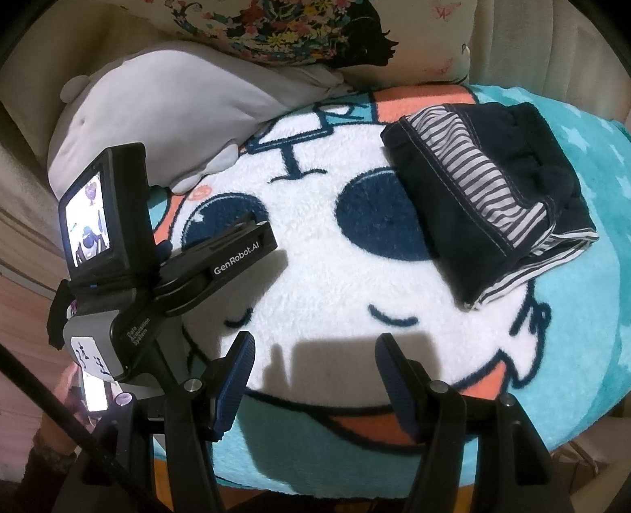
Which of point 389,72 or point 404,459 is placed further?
point 389,72

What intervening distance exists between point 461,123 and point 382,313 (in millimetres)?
145

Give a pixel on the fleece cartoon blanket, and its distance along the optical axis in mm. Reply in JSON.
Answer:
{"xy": [329, 283], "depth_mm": 170}

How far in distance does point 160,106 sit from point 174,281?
20.3 cm

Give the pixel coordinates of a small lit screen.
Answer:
(86, 220)

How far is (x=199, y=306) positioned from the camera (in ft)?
0.626

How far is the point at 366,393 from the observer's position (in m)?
0.132

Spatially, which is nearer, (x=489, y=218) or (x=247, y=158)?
(x=489, y=218)

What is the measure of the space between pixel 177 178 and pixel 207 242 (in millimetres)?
173

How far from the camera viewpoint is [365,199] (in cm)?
19.2

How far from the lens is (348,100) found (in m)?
0.256

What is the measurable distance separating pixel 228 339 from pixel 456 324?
158 millimetres

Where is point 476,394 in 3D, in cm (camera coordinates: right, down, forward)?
(9.7, 8.1, 10.9)

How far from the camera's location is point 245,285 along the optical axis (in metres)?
0.188

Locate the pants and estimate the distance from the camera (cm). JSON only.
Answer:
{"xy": [491, 194], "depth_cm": 11.9}

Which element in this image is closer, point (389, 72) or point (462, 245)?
point (462, 245)

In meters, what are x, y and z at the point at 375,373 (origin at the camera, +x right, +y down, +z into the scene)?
(0.037, 0.071, 0.136)

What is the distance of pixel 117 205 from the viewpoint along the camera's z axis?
0.090 m

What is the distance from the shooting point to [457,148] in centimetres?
13.4

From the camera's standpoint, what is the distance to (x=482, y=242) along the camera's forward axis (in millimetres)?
114
